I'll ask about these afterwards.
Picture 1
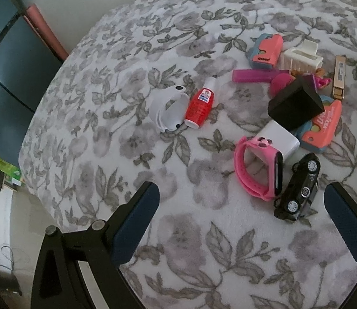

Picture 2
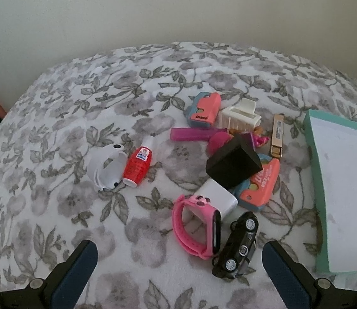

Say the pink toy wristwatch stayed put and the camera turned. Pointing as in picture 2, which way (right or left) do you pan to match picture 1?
left
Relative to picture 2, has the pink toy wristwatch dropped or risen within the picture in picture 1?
risen
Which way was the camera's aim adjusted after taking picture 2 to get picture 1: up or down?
down
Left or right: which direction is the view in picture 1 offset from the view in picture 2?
left
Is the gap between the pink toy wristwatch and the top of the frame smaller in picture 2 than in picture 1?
no
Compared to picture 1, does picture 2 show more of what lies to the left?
no
